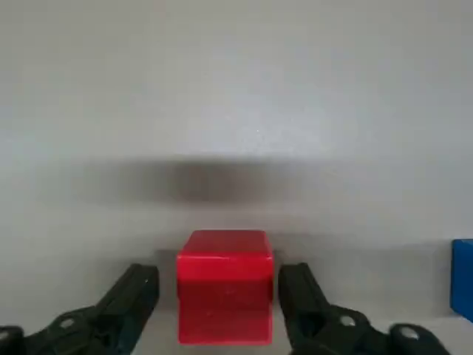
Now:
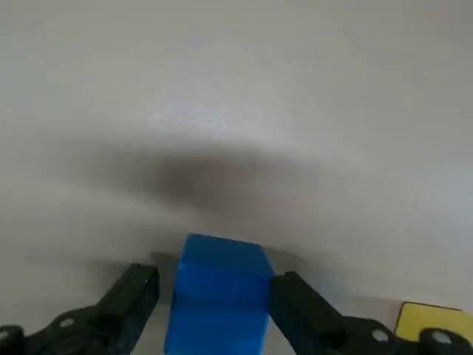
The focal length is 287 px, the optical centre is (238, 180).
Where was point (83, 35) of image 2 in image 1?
[327, 94]
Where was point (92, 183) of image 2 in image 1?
[360, 220]
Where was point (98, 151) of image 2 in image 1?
[360, 191]
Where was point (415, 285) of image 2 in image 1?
out of view
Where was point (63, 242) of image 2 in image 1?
[345, 280]
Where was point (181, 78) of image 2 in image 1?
[416, 106]
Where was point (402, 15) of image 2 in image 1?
out of view
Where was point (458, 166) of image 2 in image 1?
out of view
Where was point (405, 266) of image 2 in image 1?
out of view
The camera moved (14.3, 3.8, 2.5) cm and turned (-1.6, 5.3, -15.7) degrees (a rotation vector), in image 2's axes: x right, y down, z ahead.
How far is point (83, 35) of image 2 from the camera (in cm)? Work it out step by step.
Same point in image 1: (327, 94)
Lens distortion: small
With the camera's turn undone = (327, 94) rotated by (1.6, -5.3, 15.7) degrees = (320, 111)
Shift in x = 320 - 83 = 237 px
Pixels from centre = 320 - 238 = 82 px
Depth = (focal length × move right - pixels from centre × move ahead) / shift = (287 × 14.3 - 82 × 2.5) / 237 = (4104.1 - 205) / 237 = 3899.1 / 237 = 16.5 cm
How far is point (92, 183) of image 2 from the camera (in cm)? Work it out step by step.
Same point in image 1: (360, 220)
Lens distortion: small
With the camera's turn undone = (360, 220) rotated by (1.6, -5.3, 15.7) degrees = (316, 238)
Shift in x = 316 - 92 = 224 px
Pixels from centre = 316 - 238 = 78 px
Depth = (focal length × move right - pixels from centre × move ahead) / shift = (287 × 14.3 - 78 × 2.5) / 224 = (4104.1 - 195) / 224 = 3909.1 / 224 = 17.5 cm
